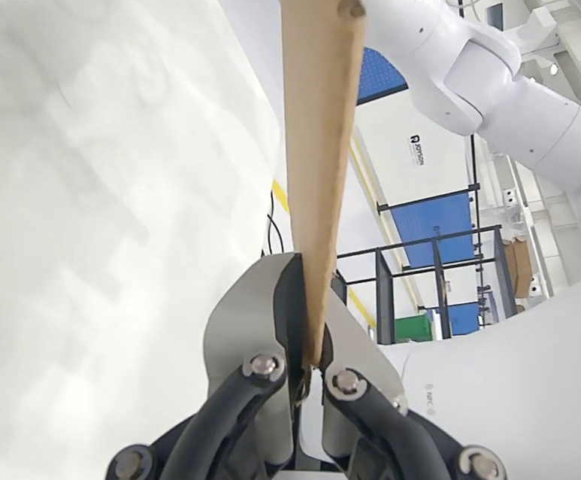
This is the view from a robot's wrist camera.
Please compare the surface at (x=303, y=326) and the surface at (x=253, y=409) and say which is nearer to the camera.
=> surface at (x=253, y=409)
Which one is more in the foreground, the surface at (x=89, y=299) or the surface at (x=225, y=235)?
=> surface at (x=89, y=299)
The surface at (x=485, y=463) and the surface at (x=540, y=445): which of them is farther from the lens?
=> surface at (x=540, y=445)
